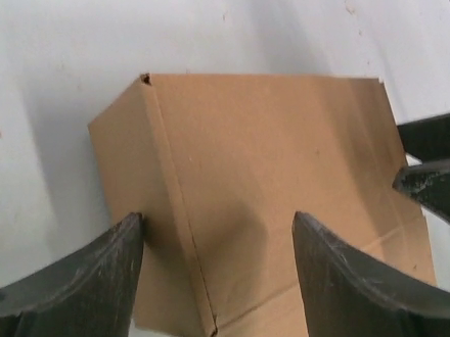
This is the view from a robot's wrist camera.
<question>From fingertips to the box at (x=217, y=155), what's the distance, in cm? Use a full sentence.</question>
<answer>The gap between the jaw tips and the box is about 2.1 centimetres.</answer>
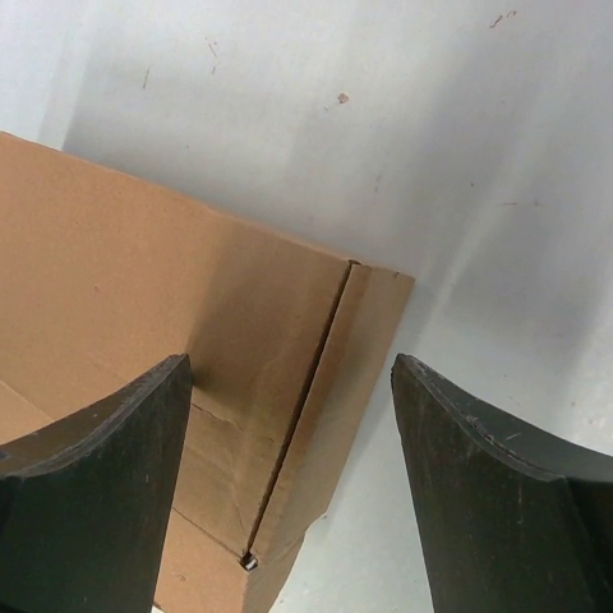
<question>From fingertips to the box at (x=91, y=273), what's the distance, in cm? Use a full sentence.</question>
<answer>The gap between the jaw tips and the box is about 8.5 centimetres.</answer>
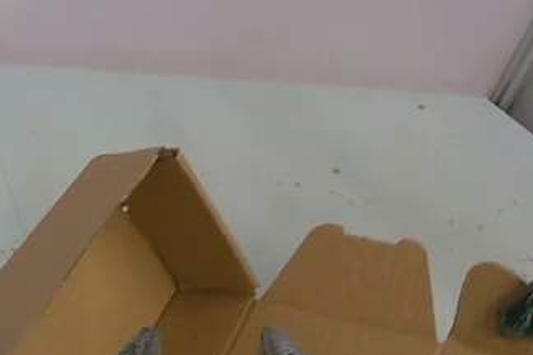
<question>From fingertips to the box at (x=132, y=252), what's the distance, in cm? Use a full sentence.</question>
<answer>The gap between the jaw tips and the box is about 17.1 centimetres.</answer>
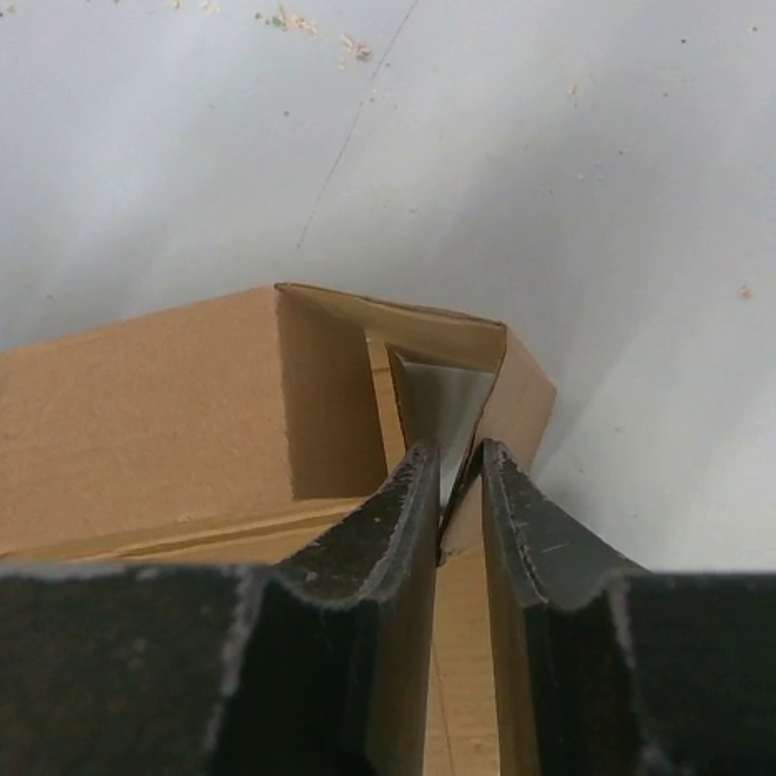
<question>From fingertips to the box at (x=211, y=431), what's the distance, in cm? Use a full sentence.</question>
<answer>The gap between the jaw tips and the box is about 5.6 centimetres.</answer>
